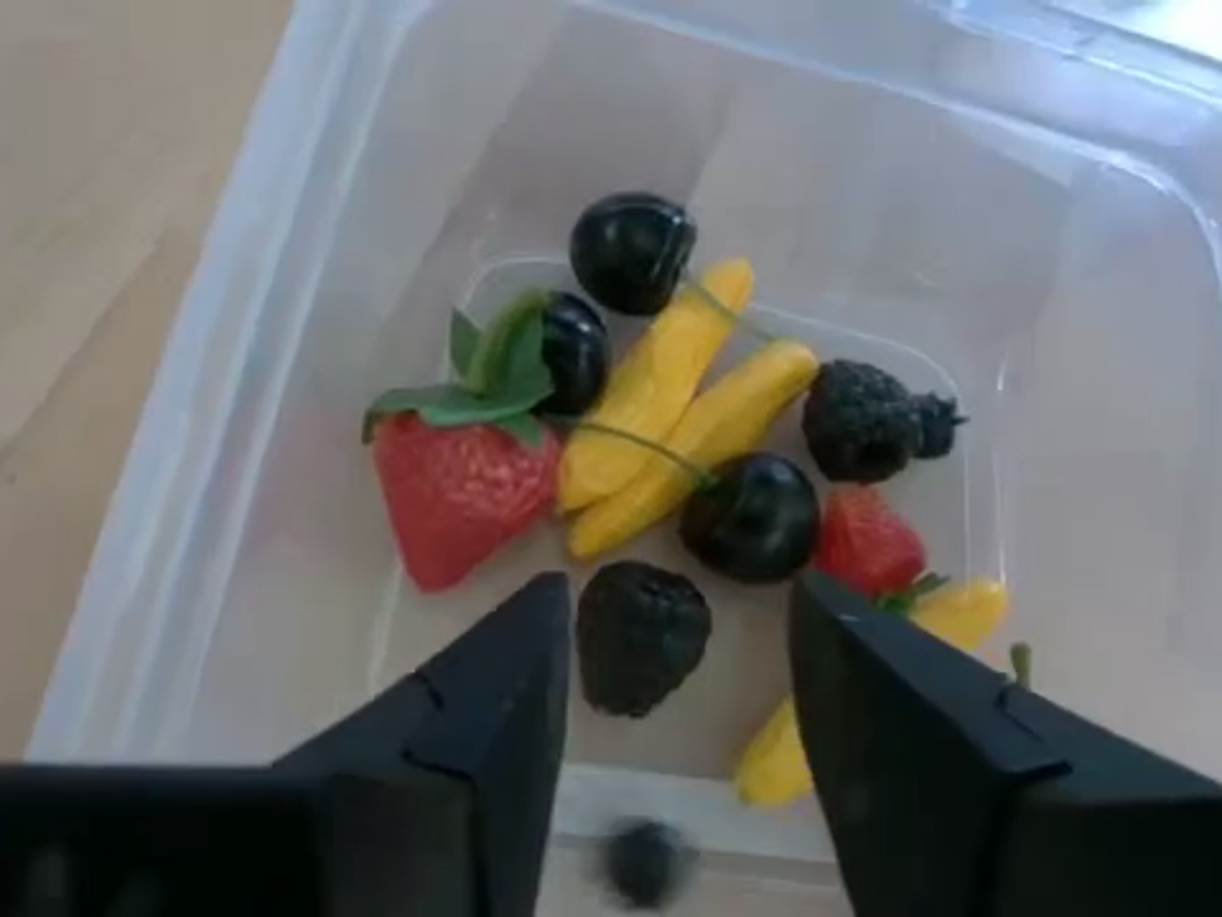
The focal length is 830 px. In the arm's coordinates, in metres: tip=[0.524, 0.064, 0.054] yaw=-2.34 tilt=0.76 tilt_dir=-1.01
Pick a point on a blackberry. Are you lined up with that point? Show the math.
Blackberry: pixel (645, 635)
Spot straight below the gripper: (613, 644)
Offset right in the image ≈ 0.005 m
Offset up in the image ≈ 0.002 m
Image right, in the arm's axes = (cos(yaw), sin(yaw)) = (cos(-2.34), sin(-2.34)) = (-0.696, -0.718)
Image up, in the arm's axes = (-sin(yaw), cos(yaw)) = (0.718, -0.696)
Move = offset right × image right + offset up × image up = 0.005 × (-0.696, -0.718) + 0.002 × (0.718, -0.696) = (-0.002, -0.005) m
New position = tip + move = (0.524, 0.064) + (-0.002, -0.005) = (0.522, 0.059) m
Length of the move = √((-0.002)² + (-0.005)²) = 0.005 m
Lined up (within 0.02 m)? 0.005 < 0.02, so yes
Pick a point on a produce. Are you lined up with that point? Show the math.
Produce: pixel (668, 406)
Spot straight below the gripper: (613, 644)
Offset right in the image ≈ 0.011 m
Offset up in the image ≈ 0.044 m
Image right, in the arm's axes = (cos(yaw), sin(yaw)) = (cos(-2.34), sin(-2.34)) = (-0.696, -0.718)
Image up, in the arm's axes = (-sin(yaw), cos(yaw)) = (0.718, -0.696)
Move = offset right × image right + offset up × image up = 0.011 × (-0.696, -0.718) + 0.044 × (0.718, -0.696) = (0.024, -0.039) m
New position = tip + move = (0.524, 0.064) + (0.024, -0.039) = (0.548, 0.025) m
Length of the move = √(0.024² + (-0.039)²) = 0.046 m
Lined up (within 0.02 m)? 0.046 ≥ 0.02, so no
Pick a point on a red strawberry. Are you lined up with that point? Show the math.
Red strawberry: pixel (456, 490)
Spot straight below the gripper: (613, 644)
Offset right in the image ≈ -0.027 m
Offset up in the image ≈ 0.022 m
Image right, in the arm's axes = (cos(yaw), sin(yaw)) = (cos(-2.34), sin(-2.34)) = (-0.696, -0.718)
Image up, in the arm's axes = (-sin(yaw), cos(yaw)) = (0.718, -0.696)
Move = offset right × image right + offset up × image up = -0.027 × (-0.696, -0.718) + 0.022 × (0.718, -0.696) = (0.035, 0.004) m
New position = tip + move = (0.524, 0.064) + (0.035, 0.004) = (0.559, 0.068) m
Length of the move = √(0.035² + 0.004²) = 0.035 m
Lined up (within 0.02 m)? 0.035 ≥ 0.02, so no
